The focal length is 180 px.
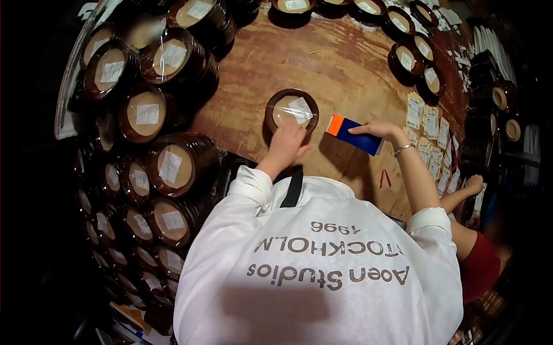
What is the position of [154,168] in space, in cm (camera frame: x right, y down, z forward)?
(-31.0, -1.2, 33.6)

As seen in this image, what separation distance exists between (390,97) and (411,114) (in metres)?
0.12

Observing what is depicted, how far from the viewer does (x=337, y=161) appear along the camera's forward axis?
570 mm

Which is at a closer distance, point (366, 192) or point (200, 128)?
point (200, 128)

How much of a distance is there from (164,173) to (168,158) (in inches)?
1.63

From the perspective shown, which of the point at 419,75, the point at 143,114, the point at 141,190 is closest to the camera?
the point at 143,114

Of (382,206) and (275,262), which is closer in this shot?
(275,262)

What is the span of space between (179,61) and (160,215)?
1.302 feet

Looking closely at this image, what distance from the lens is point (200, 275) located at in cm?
19.0

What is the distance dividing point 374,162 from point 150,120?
2.301 ft

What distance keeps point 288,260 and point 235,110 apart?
479 millimetres

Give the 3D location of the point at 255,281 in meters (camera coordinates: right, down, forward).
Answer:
(-0.035, 0.127, 0.181)

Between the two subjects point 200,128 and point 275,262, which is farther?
point 200,128

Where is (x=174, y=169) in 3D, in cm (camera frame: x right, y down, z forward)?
(-27.1, -1.1, 37.1)

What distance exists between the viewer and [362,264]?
0.18m

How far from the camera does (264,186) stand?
1.218 ft

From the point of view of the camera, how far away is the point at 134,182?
37.7 centimetres

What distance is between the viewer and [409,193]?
30.5 cm

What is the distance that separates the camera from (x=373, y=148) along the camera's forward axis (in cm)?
40.9

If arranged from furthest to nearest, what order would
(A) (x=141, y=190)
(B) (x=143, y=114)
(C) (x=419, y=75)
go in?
(C) (x=419, y=75) > (A) (x=141, y=190) > (B) (x=143, y=114)

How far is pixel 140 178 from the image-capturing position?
37.8 cm

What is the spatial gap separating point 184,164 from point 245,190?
16.9cm

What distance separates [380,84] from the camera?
0.51 m
